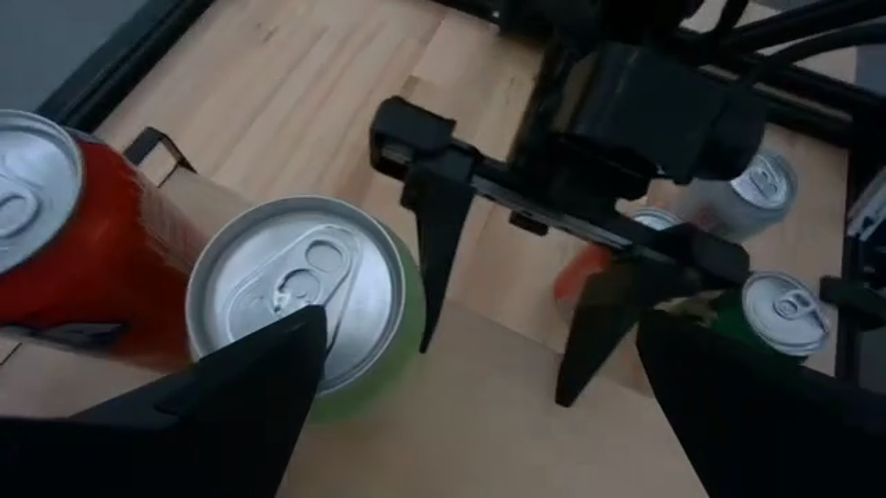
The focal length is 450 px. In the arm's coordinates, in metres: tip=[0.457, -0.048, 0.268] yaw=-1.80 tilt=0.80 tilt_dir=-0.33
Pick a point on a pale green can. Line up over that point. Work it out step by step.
Pale green can: at (363, 307)
Going straight down, the gripper lands at: (442, 400)
Offset right in the image ≈ -0.030 m
Offset up in the image ≈ 0.006 m
Image right, in the arm's axes = (cos(yaw), sin(yaw)) = (cos(-1.80), sin(-1.80)) = (-0.227, -0.974)
Image up, in the arm's axes = (-sin(yaw), cos(yaw)) = (0.974, -0.227)
Move = offset right * image right + offset up * image up = -0.030 * (-0.227, -0.974) + 0.006 * (0.974, -0.227) = (0.013, 0.028) m
Target = tip + move = (0.457, -0.048) + (0.013, 0.028) = (0.470, -0.020) m
Length of the move = sqrt(0.013^2 + 0.028^2) = 0.031 m
Already lined up (within 0.02 m)? 0.031 >= 0.02, so no
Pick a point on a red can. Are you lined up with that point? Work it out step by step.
Red can: at (62, 228)
Going straight down, the gripper lands at: (442, 400)
Offset right in the image ≈ -0.111 m
Offset up in the image ≈ 0.026 m
Image right, in the arm's axes = (cos(yaw), sin(yaw)) = (cos(-1.80), sin(-1.80)) = (-0.227, -0.974)
Image up, in the arm's axes = (-sin(yaw), cos(yaw)) = (0.974, -0.227)
Move = offset right * image right + offset up * image up = -0.111 * (-0.227, -0.974) + 0.026 * (0.974, -0.227) = (0.051, 0.102) m
Target = tip + move = (0.457, -0.048) + (0.051, 0.102) = (0.508, 0.054) m
Length of the move = sqrt(0.051^2 + 0.102^2) = 0.114 m
Lined up (within 0.02 m)? 0.114 >= 0.02, so no
